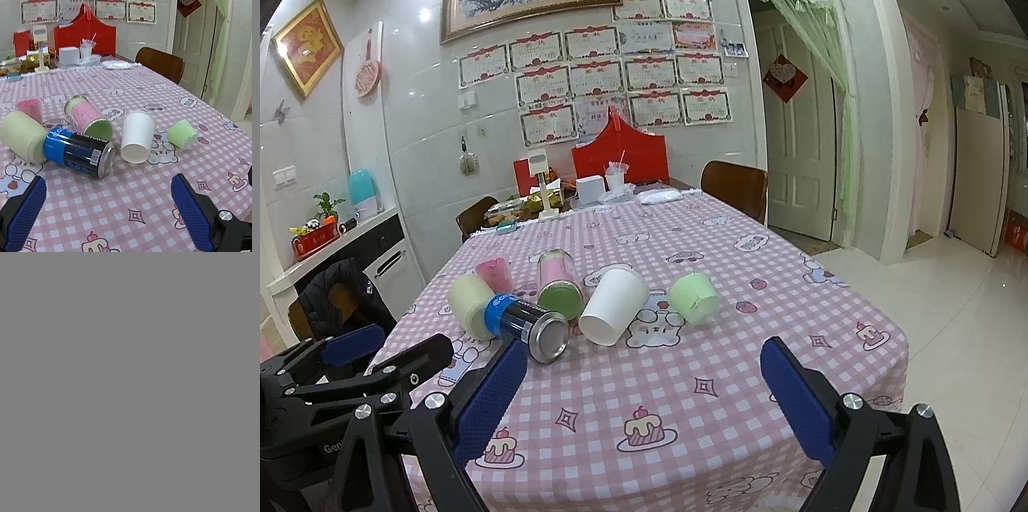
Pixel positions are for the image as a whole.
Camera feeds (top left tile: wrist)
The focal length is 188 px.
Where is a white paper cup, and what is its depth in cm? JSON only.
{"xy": [137, 137], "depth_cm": 33.8}
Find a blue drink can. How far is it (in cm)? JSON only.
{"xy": [80, 151], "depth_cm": 29.4}
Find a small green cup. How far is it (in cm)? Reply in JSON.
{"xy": [181, 134], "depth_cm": 37.0}
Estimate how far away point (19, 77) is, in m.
0.761
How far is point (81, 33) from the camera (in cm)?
110.9
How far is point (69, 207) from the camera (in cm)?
26.6
